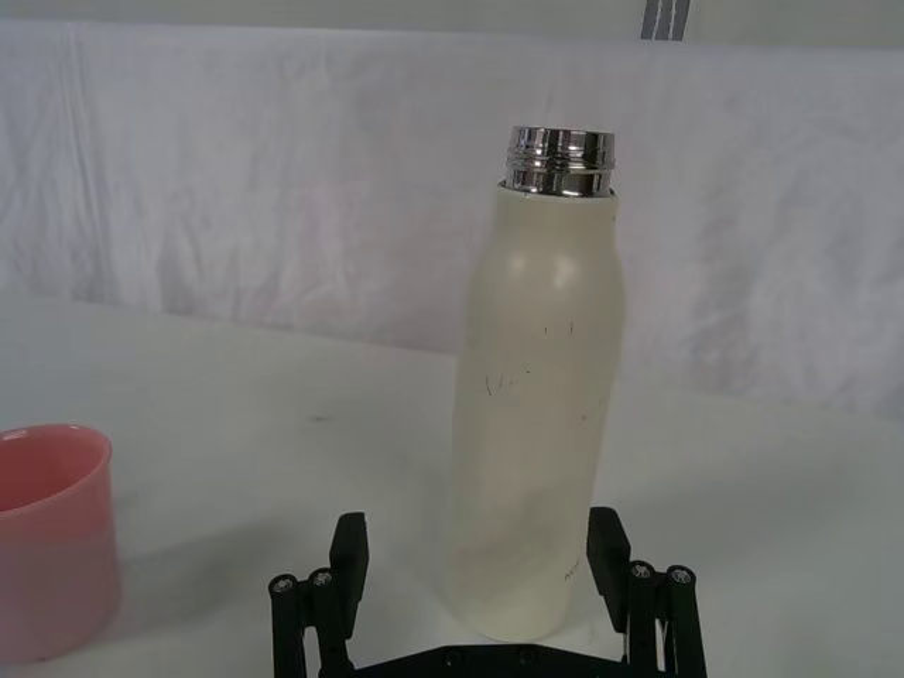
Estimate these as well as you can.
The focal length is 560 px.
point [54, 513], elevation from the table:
0.076 metres
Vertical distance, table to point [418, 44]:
0.300 metres
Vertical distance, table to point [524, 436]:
0.115 metres
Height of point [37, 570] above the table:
0.052 metres
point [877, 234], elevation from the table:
0.157 metres
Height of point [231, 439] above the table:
0.000 metres
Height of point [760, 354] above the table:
0.025 metres
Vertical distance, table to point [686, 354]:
0.015 metres
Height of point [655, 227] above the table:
0.145 metres
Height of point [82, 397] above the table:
0.000 metres
